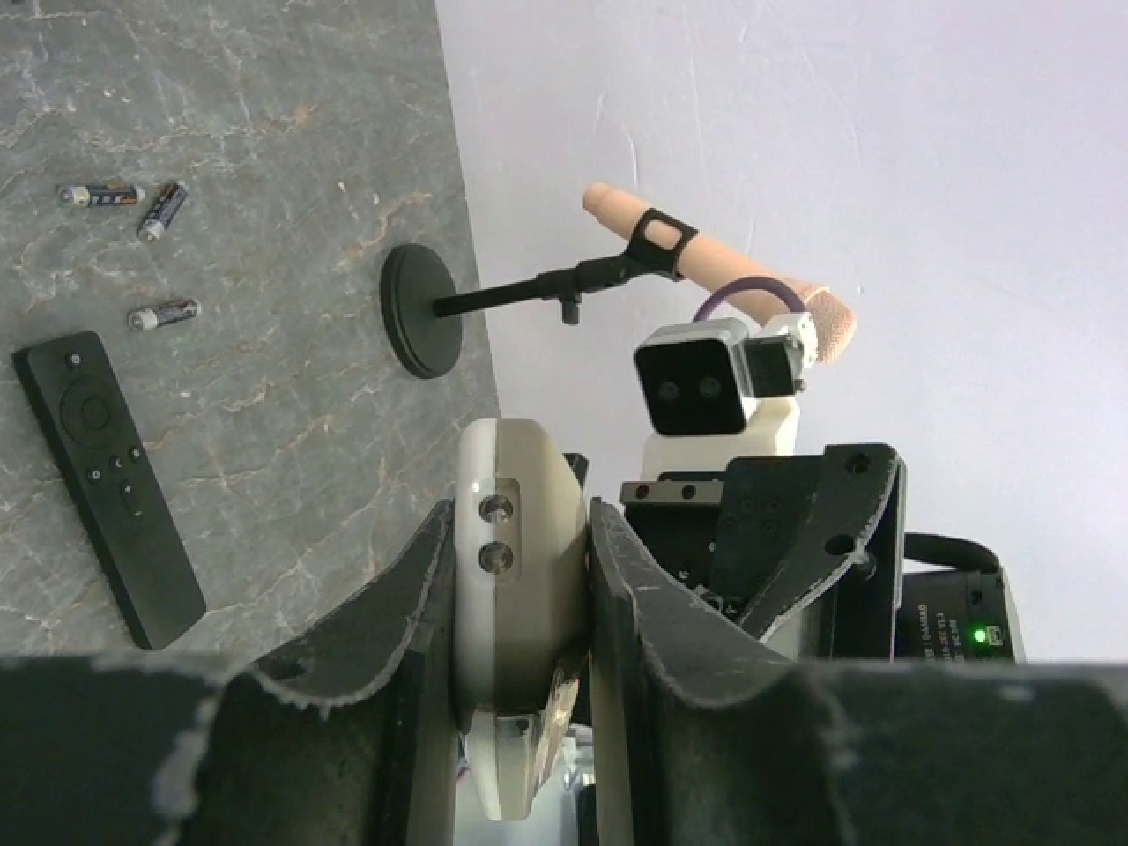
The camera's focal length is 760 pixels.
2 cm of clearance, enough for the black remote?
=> no
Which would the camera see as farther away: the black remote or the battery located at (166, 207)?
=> the battery
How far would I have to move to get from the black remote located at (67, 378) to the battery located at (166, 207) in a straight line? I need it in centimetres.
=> 11.6 cm
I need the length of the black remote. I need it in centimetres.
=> 15.0 cm
